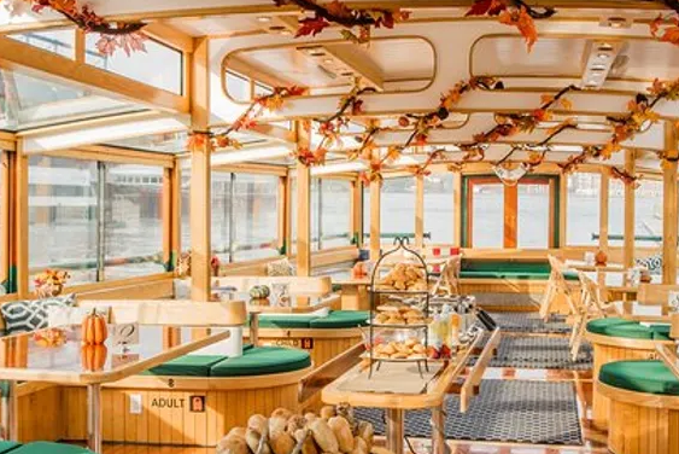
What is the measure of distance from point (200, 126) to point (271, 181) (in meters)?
6.82

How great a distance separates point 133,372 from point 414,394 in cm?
174

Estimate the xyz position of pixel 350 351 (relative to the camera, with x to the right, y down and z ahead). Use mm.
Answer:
(124, 1344, 10052)

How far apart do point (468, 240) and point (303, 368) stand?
10465 mm

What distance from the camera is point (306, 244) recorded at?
35.0 feet

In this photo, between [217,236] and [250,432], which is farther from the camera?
[217,236]

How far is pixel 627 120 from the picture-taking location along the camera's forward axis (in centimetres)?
759

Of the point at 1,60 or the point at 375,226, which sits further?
the point at 375,226

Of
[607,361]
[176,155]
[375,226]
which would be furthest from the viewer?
[375,226]

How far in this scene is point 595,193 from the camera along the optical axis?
17.4 m

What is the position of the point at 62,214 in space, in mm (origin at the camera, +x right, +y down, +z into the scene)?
(-2553, -124, 8659)

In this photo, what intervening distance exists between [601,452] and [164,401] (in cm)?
327

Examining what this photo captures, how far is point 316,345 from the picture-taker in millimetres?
9768

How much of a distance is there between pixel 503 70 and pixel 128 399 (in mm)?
4597

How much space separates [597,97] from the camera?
7804 millimetres

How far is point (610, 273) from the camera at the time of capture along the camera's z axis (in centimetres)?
1238

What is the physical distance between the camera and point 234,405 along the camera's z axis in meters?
7.06

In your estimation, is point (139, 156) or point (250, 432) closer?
point (250, 432)

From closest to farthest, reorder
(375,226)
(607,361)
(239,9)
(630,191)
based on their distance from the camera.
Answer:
(239,9) → (607,361) → (630,191) → (375,226)

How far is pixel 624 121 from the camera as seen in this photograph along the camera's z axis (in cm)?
782

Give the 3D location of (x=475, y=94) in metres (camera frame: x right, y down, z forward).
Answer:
(1.10, -1.07, 7.35)

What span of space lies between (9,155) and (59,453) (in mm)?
4126

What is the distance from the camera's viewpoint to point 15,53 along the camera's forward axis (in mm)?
4699
